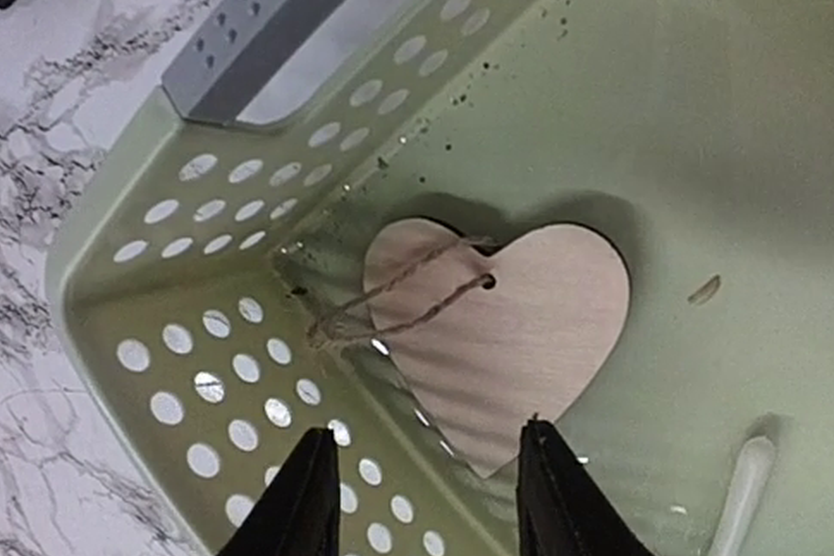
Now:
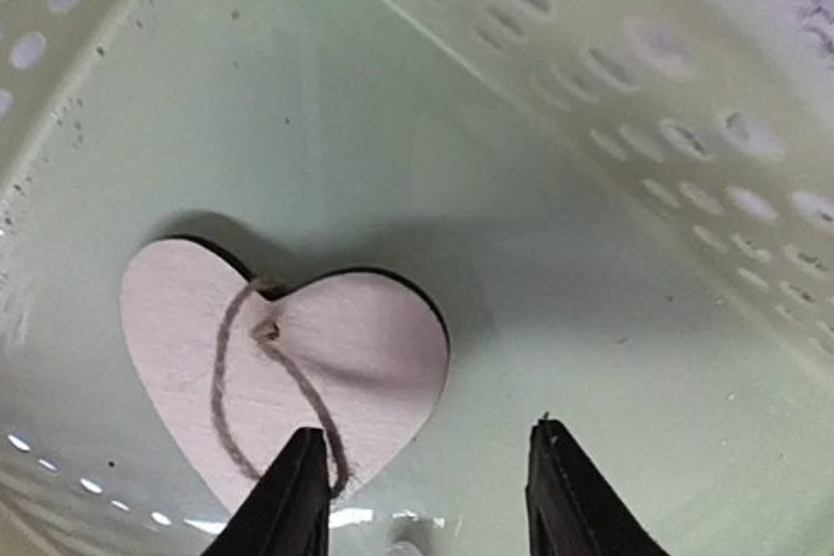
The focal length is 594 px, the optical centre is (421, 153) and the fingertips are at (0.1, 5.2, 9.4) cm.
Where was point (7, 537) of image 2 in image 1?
[352, 403]
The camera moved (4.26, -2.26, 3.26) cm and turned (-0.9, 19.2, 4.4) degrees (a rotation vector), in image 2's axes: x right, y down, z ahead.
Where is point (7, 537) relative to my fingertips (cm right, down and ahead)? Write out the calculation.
In image 1: (352, 403)
Lens distortion: too large to triangulate
Depth by eye ≈ 12.3 cm
Right of the camera ≈ -12.6 cm
Down from the camera ≈ 11.7 cm
Offset = (right, down, depth) − fingertips = (-12.6, 11.7, 12.3) − (0.1, 5.2, 9.4) = (-12.7, 6.5, 2.9) cm
Would closing now pinch that exact spot? no
